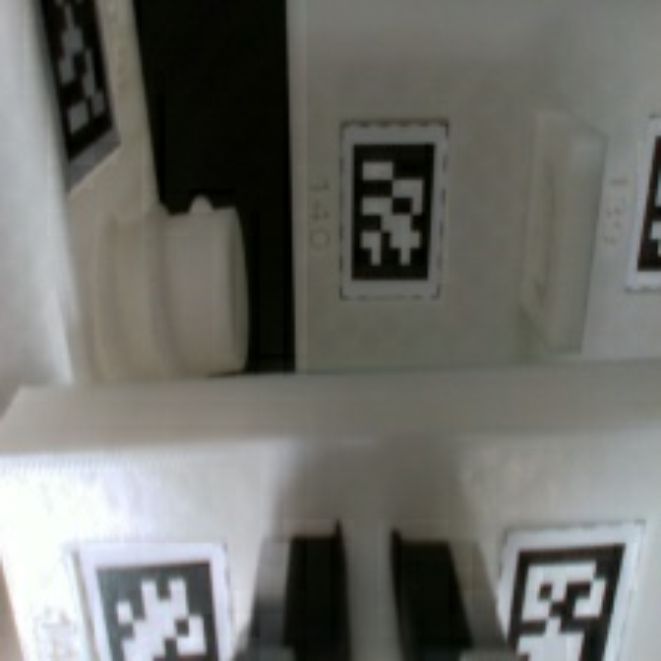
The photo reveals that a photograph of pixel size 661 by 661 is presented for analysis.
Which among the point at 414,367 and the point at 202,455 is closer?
the point at 202,455

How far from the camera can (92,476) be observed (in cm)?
7.3

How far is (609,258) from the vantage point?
118 mm

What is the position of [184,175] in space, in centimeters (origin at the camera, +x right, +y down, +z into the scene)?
(-4.1, -2.3, 12.5)

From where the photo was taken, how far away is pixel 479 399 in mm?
77

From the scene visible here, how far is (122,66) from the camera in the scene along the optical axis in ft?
0.359

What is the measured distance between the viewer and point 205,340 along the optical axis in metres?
0.094

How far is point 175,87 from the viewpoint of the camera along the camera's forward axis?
120 millimetres

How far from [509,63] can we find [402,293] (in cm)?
3.9

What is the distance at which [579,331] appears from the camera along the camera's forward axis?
10.4 centimetres

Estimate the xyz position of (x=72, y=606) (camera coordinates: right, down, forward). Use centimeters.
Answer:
(-4.4, 2.7, 7.8)

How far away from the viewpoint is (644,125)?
111mm

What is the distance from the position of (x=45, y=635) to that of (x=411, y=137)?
0.093m

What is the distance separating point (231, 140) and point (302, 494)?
0.225 ft

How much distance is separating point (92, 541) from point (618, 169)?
12.1 centimetres

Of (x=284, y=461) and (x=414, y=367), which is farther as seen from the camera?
(x=414, y=367)

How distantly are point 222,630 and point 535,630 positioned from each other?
55 mm

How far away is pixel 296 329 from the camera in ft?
0.401

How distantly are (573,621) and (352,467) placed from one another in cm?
4.3

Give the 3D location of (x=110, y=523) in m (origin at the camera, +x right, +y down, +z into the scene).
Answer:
(-0.036, 0.018, 0.075)

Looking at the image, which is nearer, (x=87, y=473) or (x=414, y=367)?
(x=87, y=473)
